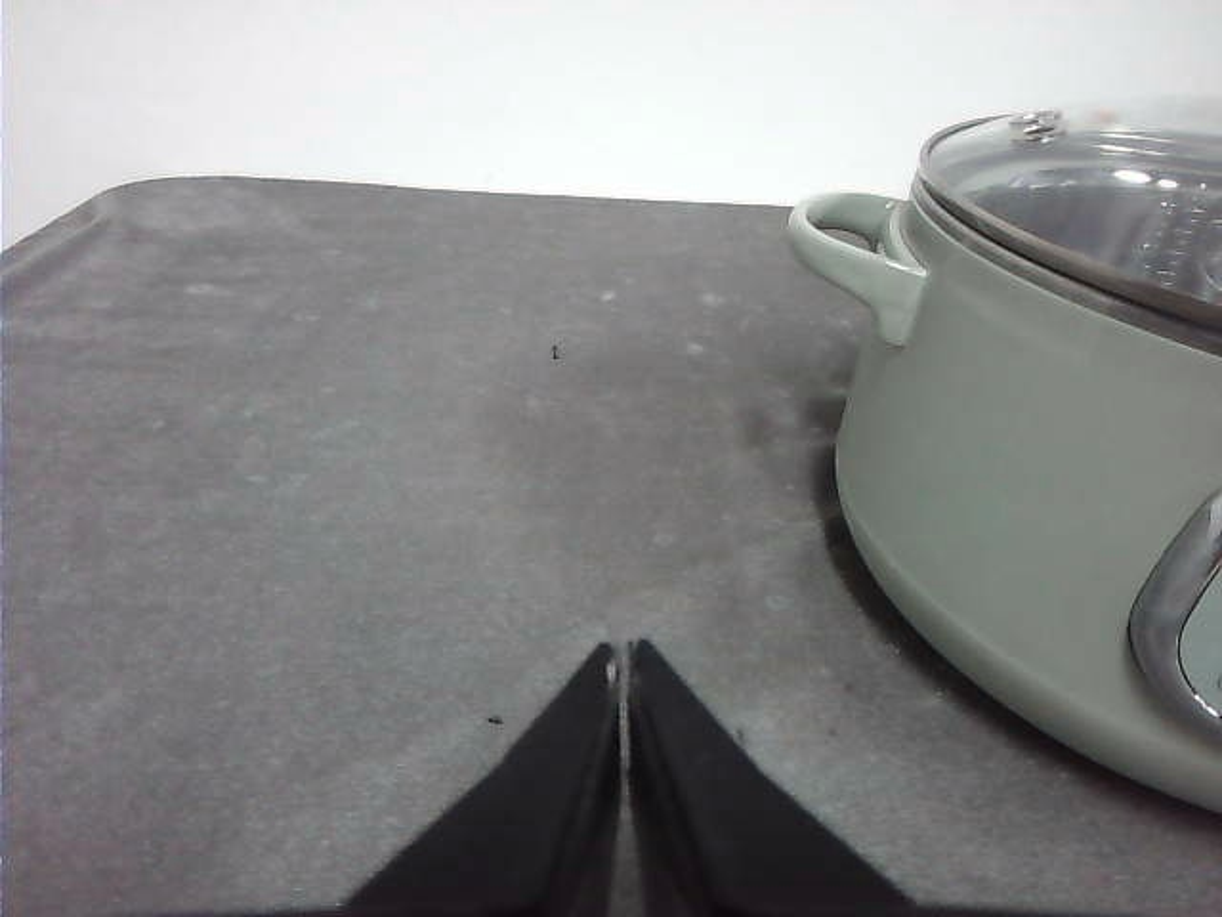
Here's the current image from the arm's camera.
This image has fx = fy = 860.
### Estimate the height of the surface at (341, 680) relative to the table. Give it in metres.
0.000 m

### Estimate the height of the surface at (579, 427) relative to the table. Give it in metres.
0.000 m

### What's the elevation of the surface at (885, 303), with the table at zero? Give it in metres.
0.113 m

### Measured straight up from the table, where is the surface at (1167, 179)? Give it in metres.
0.128 m

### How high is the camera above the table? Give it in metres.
0.210 m

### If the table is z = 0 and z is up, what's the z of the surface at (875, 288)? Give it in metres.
0.117 m

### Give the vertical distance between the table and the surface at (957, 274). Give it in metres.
0.130 m

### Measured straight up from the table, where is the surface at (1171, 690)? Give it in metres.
0.060 m

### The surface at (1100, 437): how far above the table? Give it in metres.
0.110 m

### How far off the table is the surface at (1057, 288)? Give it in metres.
0.138 m

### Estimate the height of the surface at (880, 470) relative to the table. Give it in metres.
0.061 m

